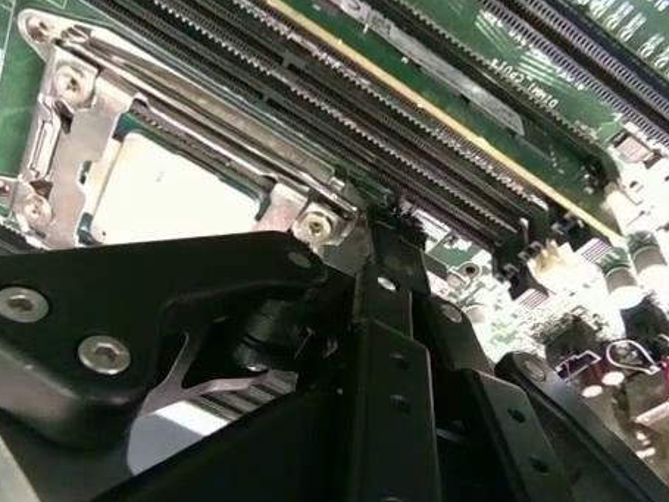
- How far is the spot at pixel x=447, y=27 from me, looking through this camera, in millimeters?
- 125 mm from the camera.
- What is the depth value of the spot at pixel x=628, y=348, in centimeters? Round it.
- 17 cm from the camera.
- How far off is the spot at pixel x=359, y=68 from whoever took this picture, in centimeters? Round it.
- 13 cm or so.
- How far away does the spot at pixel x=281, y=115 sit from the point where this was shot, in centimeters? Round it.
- Its depth is about 14 cm.
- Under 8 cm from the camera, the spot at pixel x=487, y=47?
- no
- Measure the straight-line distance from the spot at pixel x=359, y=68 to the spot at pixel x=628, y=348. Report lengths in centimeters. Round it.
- I'd say 12 cm.
